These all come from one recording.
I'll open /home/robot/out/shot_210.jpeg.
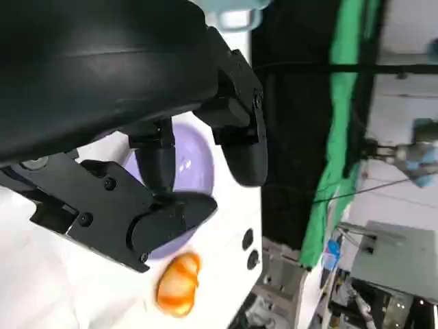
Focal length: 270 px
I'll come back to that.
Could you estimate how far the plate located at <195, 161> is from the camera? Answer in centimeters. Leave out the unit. 42.3
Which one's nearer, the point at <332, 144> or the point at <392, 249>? point at <332, 144>
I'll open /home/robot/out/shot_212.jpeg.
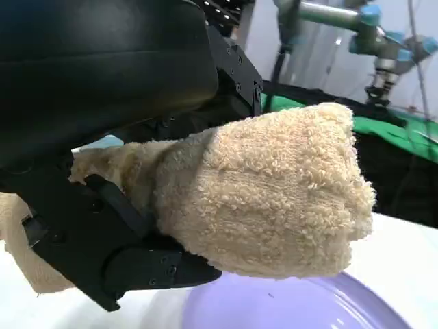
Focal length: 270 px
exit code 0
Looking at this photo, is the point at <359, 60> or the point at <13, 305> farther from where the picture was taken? point at <359, 60>
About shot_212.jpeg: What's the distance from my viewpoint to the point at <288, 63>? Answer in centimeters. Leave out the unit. 162.1
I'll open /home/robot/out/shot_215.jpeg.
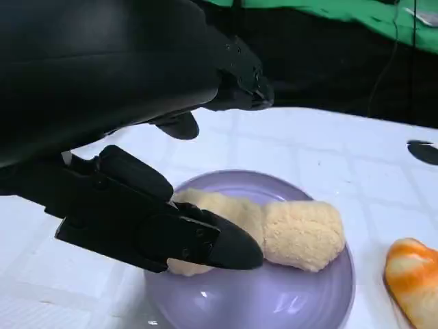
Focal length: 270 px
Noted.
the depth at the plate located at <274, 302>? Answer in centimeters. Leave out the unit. 23.1
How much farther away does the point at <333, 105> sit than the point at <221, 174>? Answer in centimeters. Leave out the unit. 48.4
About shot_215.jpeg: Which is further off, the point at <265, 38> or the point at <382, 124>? point at <265, 38>
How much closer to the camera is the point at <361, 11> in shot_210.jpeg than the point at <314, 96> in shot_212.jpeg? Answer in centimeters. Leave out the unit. 16.6
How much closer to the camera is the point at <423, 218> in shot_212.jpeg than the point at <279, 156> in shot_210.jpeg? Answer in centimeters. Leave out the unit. 23.6
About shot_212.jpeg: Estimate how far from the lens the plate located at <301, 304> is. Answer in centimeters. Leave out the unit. 24.9
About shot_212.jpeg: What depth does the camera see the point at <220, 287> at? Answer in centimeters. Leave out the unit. 25.2
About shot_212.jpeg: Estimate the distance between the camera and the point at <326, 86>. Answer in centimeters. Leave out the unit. 175.9
